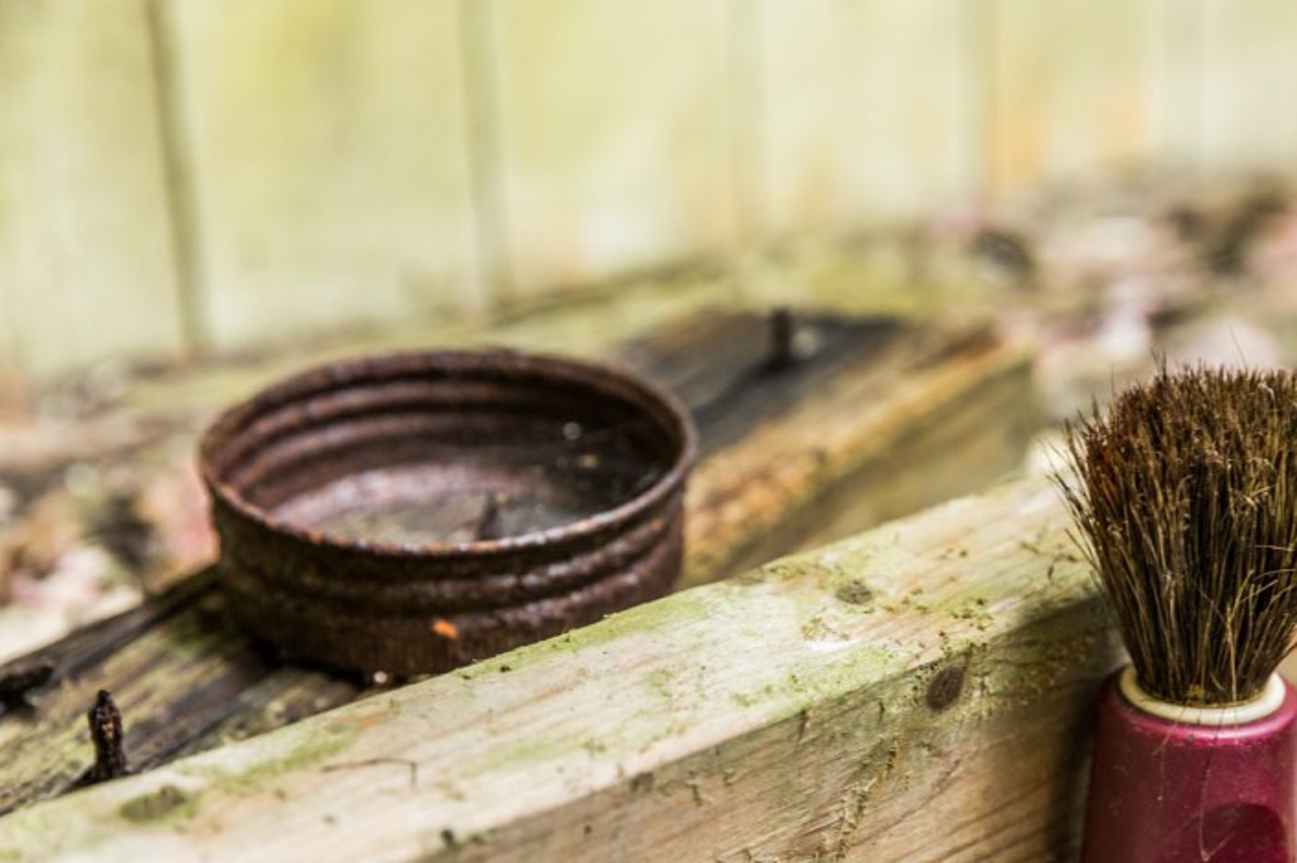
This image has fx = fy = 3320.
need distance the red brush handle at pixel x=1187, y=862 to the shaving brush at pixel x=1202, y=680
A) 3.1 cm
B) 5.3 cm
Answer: A
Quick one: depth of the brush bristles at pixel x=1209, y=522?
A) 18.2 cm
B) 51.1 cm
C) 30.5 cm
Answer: B
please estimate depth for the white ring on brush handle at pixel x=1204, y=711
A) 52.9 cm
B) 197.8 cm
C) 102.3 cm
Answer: A
